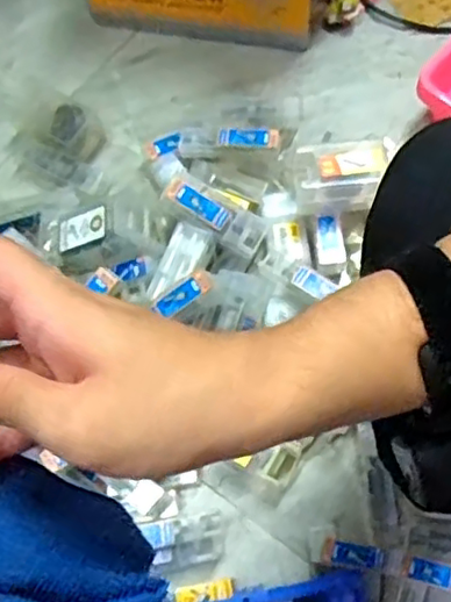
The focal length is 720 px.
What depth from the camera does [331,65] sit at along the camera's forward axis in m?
0.965

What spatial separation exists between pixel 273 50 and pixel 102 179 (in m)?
0.298

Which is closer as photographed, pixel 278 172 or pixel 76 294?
pixel 76 294

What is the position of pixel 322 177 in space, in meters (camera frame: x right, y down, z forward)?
(0.107, -0.134, 0.779)

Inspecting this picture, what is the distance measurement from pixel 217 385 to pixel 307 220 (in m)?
0.600

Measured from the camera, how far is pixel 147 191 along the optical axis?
0.911 m

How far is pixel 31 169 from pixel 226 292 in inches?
11.85

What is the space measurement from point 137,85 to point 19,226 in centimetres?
26.6

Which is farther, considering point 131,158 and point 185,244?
point 131,158

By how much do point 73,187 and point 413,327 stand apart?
0.705m

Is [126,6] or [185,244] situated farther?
[126,6]

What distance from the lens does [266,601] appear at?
24.75 inches

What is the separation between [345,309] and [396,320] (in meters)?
0.019

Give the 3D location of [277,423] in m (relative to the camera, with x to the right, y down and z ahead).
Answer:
(0.019, 0.044, 0.256)

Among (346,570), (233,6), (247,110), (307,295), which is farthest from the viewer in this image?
(233,6)

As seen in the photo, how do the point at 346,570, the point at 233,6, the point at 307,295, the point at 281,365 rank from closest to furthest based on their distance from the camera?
the point at 281,365
the point at 346,570
the point at 307,295
the point at 233,6

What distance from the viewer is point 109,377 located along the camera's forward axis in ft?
0.816

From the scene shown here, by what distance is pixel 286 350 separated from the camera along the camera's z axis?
25.7 cm

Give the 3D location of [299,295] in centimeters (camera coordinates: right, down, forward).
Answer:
(8.2, -0.5, 77.8)

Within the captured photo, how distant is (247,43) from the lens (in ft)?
3.233

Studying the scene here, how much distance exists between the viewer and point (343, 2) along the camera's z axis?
931mm

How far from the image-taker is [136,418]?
0.246 m

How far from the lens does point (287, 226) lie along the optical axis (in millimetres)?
833
